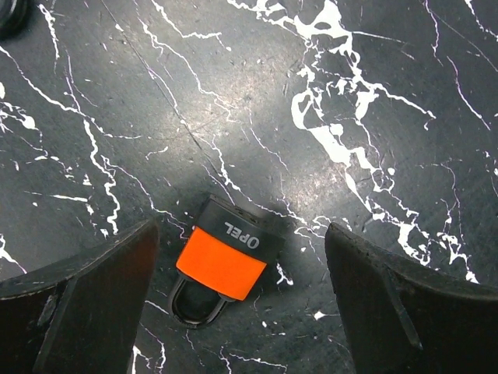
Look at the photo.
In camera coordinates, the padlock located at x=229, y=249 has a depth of 15cm.
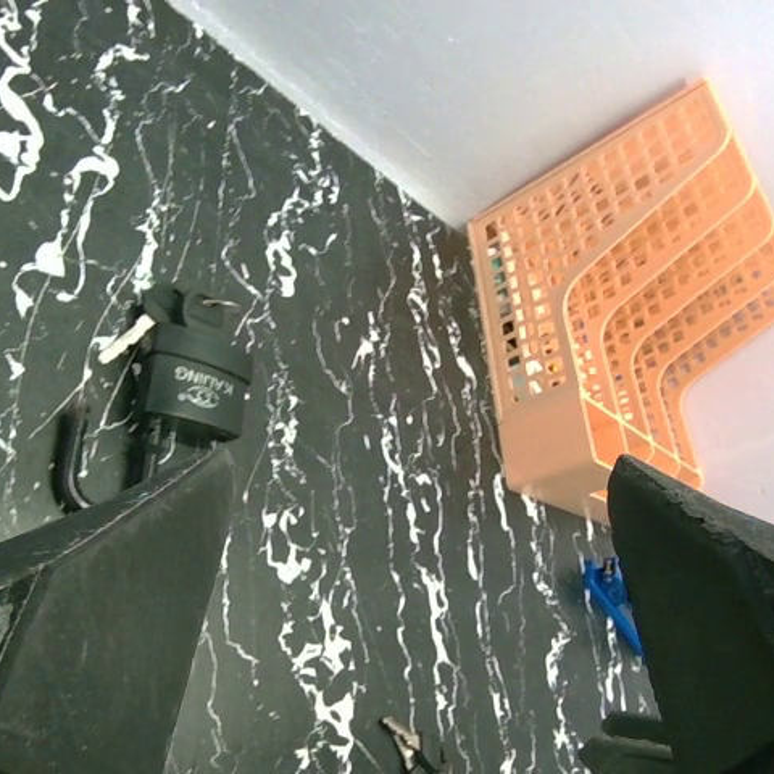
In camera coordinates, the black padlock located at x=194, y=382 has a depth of 31cm.
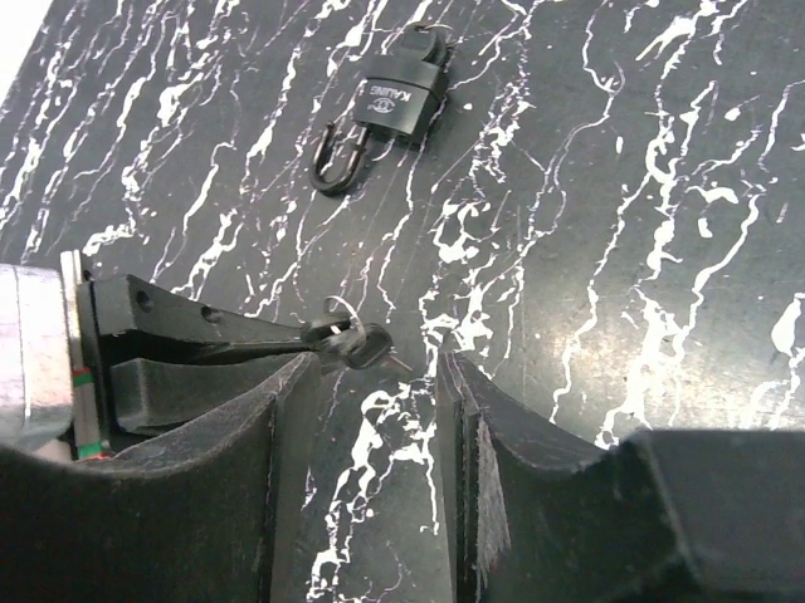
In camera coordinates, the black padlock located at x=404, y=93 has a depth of 32cm.
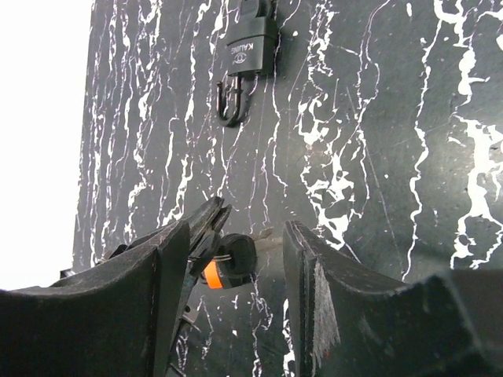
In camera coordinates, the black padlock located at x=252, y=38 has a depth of 29cm.
